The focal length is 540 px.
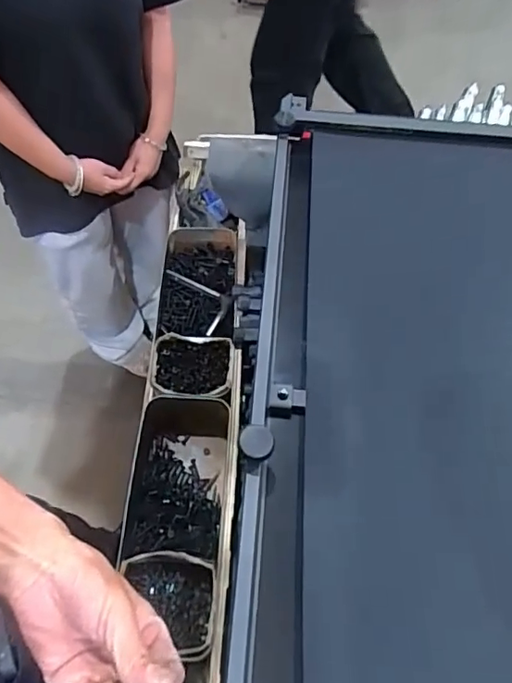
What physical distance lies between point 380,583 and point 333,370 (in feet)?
1.699

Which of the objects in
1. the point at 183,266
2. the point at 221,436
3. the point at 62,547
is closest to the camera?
the point at 62,547

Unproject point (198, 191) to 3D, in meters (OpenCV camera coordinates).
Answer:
(-0.112, -0.295, 1.012)

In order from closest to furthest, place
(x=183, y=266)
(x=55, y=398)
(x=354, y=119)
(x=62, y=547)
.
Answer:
(x=62, y=547) < (x=354, y=119) < (x=183, y=266) < (x=55, y=398)

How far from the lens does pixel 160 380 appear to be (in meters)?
0.818

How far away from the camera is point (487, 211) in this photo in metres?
0.793

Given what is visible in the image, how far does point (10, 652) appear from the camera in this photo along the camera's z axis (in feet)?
1.349

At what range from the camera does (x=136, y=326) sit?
4.867ft

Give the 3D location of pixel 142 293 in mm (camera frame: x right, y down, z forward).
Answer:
(-299, -130, 1389)

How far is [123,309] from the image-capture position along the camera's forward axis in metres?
1.395

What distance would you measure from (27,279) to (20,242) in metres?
0.134

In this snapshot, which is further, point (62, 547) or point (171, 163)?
point (171, 163)

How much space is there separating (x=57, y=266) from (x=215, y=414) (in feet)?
1.729

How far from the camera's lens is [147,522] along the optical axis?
749 millimetres

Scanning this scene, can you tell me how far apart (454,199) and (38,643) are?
72.6 cm

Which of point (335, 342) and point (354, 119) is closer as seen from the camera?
point (354, 119)

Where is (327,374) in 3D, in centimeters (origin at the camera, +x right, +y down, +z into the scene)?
(13.6, 5.8, 104.7)

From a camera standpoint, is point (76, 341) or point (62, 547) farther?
point (76, 341)

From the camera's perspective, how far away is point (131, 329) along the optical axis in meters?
1.476

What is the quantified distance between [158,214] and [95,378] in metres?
0.573

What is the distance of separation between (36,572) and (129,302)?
1.061 meters

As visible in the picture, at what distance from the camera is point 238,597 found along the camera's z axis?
471mm

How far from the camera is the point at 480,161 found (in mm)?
728
